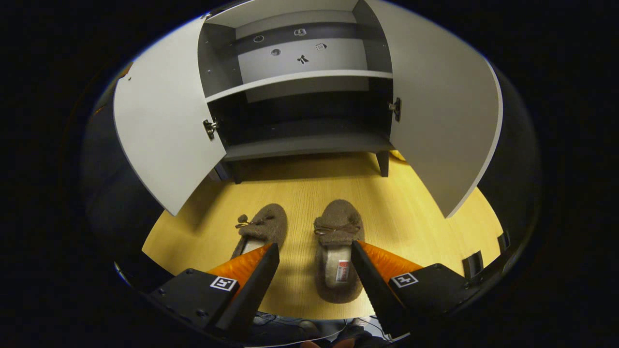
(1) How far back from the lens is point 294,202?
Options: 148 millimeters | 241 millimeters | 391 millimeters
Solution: 391 millimeters
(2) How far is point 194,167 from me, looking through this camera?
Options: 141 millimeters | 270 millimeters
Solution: 270 millimeters
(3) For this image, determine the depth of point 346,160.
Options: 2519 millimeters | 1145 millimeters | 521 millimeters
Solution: 521 millimeters
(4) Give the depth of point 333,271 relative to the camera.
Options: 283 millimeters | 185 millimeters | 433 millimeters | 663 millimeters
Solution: 185 millimeters
